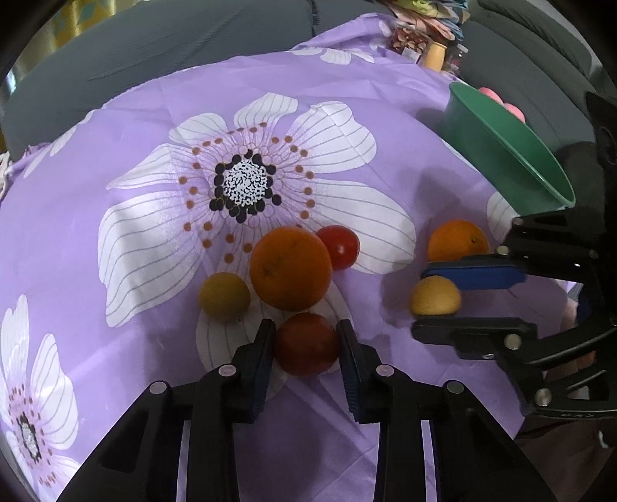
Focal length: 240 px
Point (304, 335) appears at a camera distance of 10 cm.
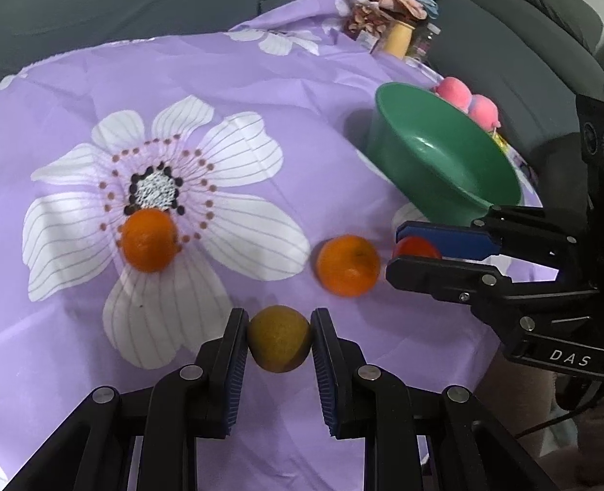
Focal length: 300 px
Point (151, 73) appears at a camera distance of 30 cm.
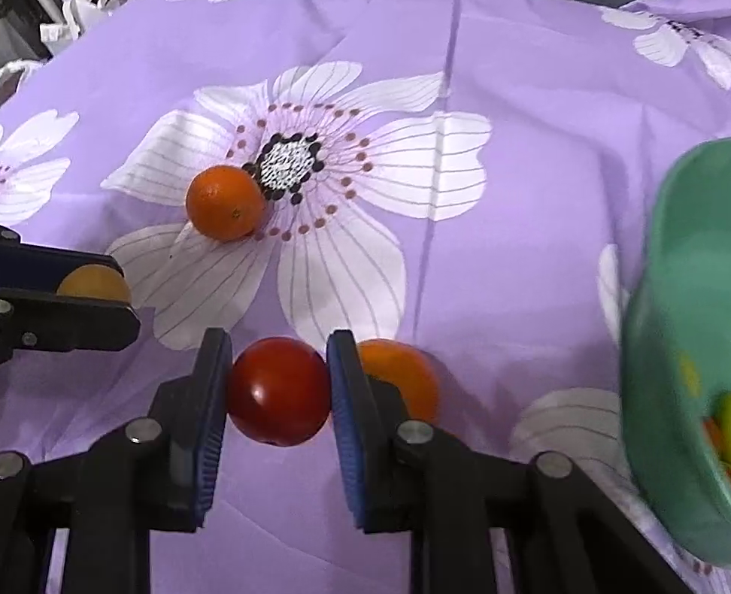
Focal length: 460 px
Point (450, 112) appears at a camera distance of 26 cm.
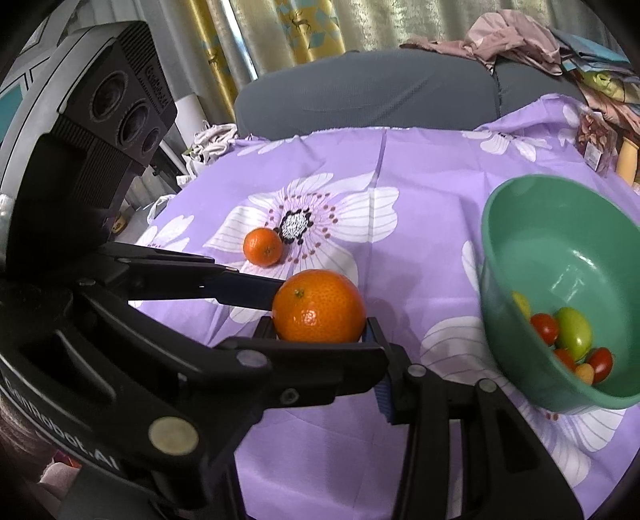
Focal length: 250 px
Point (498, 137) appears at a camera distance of 34 cm.
